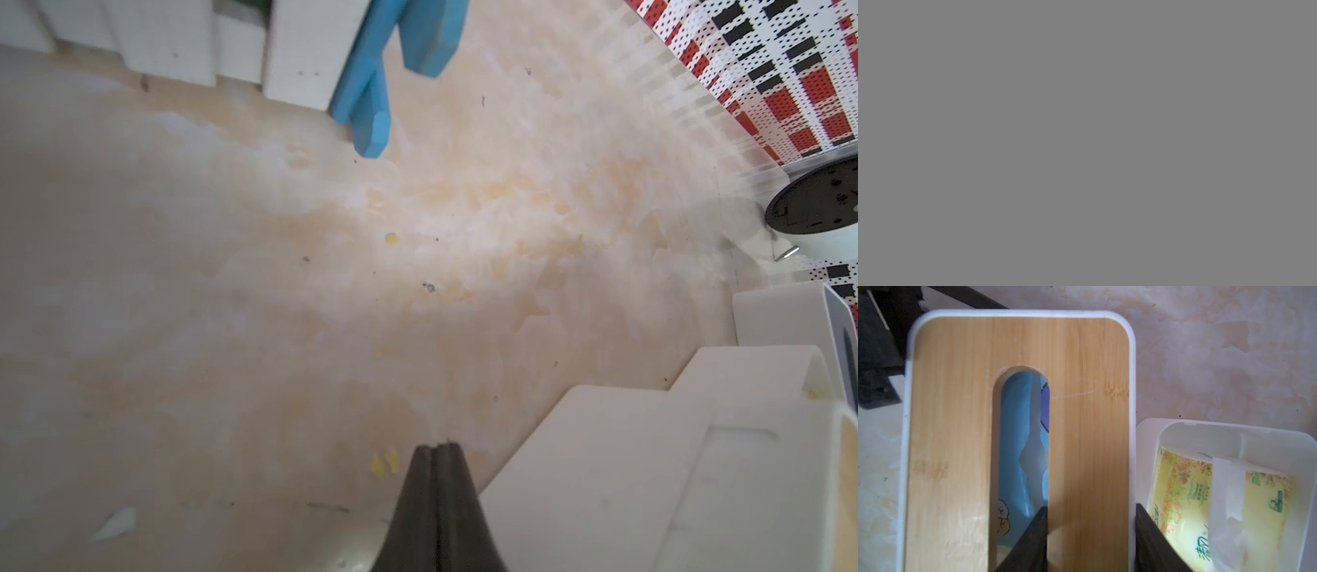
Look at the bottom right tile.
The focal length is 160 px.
Are my finger tips less than 4.6 cm off from the bamboo lid @ (957, 434)? Nope.
